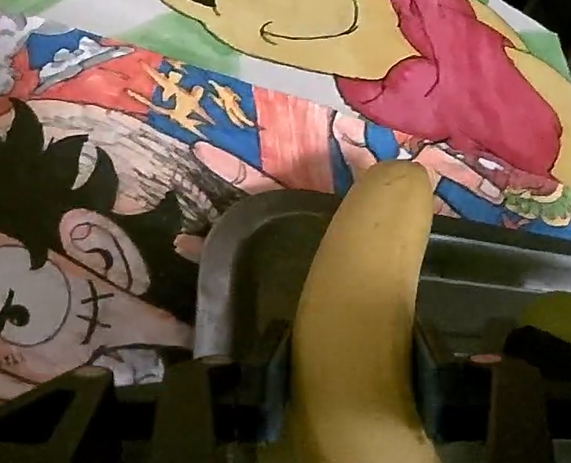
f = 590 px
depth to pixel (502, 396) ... 8.7 cm
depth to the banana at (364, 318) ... 13.7 cm
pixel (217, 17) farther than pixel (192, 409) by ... 18.8 cm
